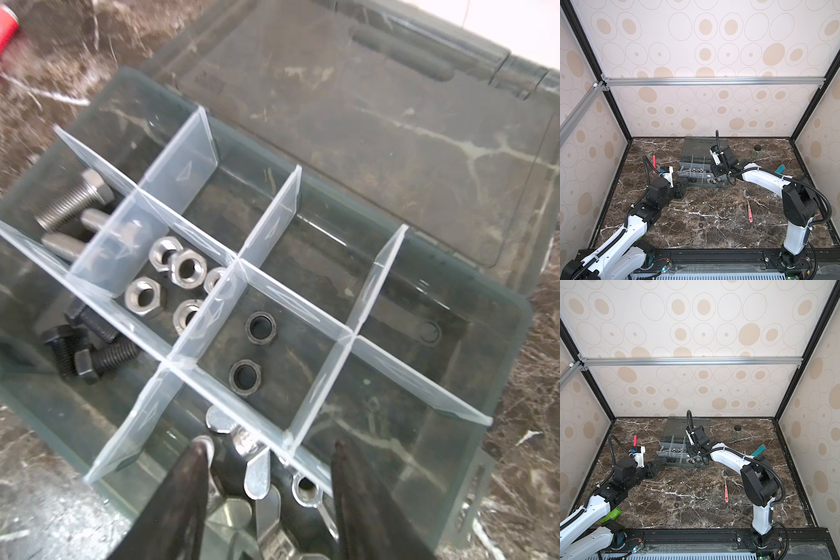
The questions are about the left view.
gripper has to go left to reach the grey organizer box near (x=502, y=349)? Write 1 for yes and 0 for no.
0
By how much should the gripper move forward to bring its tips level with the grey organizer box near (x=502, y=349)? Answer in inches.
2.8 in
